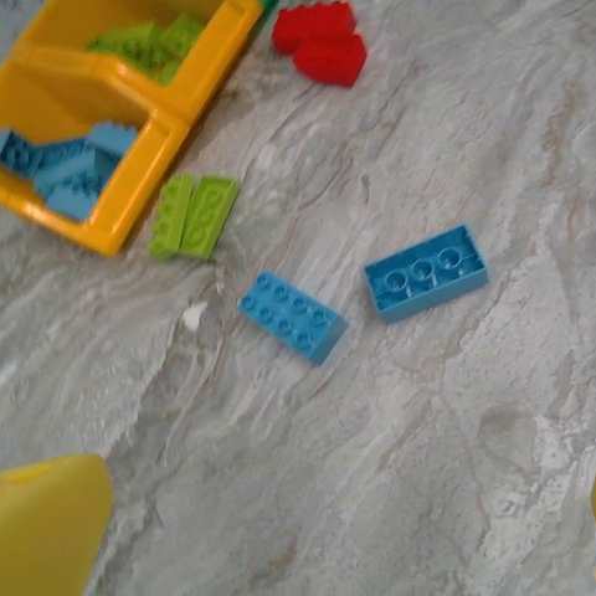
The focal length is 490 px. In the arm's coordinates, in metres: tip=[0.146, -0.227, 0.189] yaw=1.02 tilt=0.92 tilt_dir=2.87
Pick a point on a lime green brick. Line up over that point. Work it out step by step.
Lime green brick: at (214, 198)
Where the gripper would land: (471, 503)
Offset right in the picture ≈ -0.164 m
Offset up in the picture ≈ 0.213 m
Picture right, in the arm's axes = (cos(yaw), sin(yaw)) = (cos(1.02), sin(1.02)) = (0.523, 0.852)
Picture up, in the arm's axes = (-sin(yaw), cos(yaw)) = (-0.852, 0.523)
Move = offset right × picture right + offset up × picture up = -0.164 × (0.523, 0.852) + 0.213 × (-0.852, 0.523) = (-0.267, -0.028) m
Goal = tip + move = (0.146, -0.227) + (-0.267, -0.028) = (-0.121, -0.255) m
Length of the move = √((-0.267)² + (-0.028)²) = 0.268 m
Lined up to begin with (within 0.02 m)? 0.268 ≥ 0.02, so no
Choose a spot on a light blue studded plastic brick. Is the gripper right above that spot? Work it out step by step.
Light blue studded plastic brick: at (291, 316)
Where the gripper would land: (471, 503)
Offset right in the picture ≈ -0.093 m
Offset up in the picture ≈ 0.105 m
Picture right, in the arm's axes = (cos(yaw), sin(yaw)) = (cos(1.02), sin(1.02)) = (0.523, 0.852)
Picture up, in the arm's axes = (-sin(yaw), cos(yaw)) = (-0.852, 0.523)
Move = offset right × picture right + offset up × picture up = -0.093 × (0.523, 0.852) + 0.105 × (-0.852, 0.523) = (-0.138, -0.024) m
Goal = tip + move = (0.146, -0.227) + (-0.138, -0.024) = (0.008, -0.251) m
Length of the move = √((-0.138)² + (-0.024)²) = 0.140 m
Lined up (within 0.02 m)? 0.140 ≥ 0.02, so no
